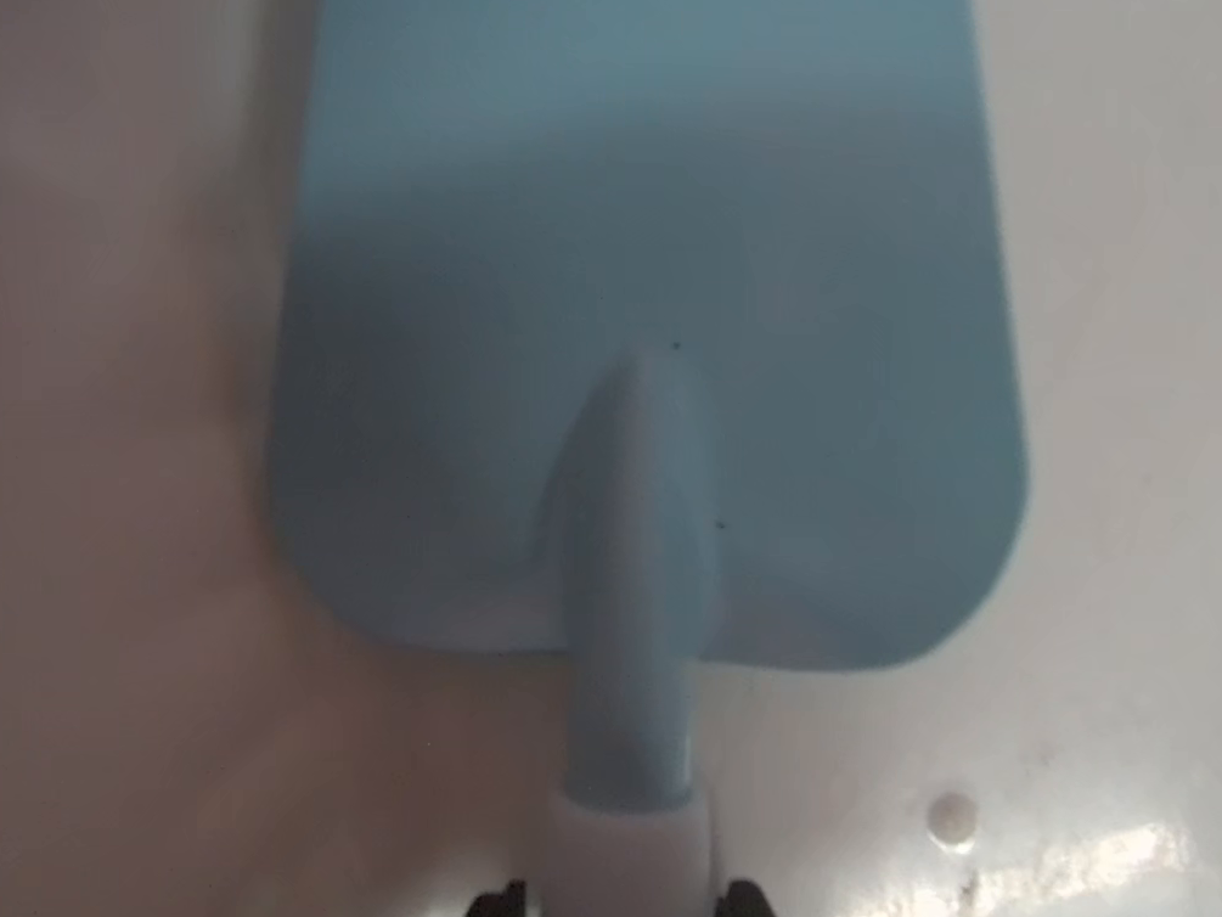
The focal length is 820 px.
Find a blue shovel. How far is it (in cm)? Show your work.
Position in the image: (646, 246)
Endpoints: (269, 468), (1024, 468)
Size in pixels = 1024 - 269 = 755 px
Physical size ~ 8.6 cm
Distance from the camera = focal length * physical size / size in pixels = 820 * 8.6 / 755 = 9.3 cm
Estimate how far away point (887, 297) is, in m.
0.090
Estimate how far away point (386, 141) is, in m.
0.090
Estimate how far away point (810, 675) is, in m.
0.099
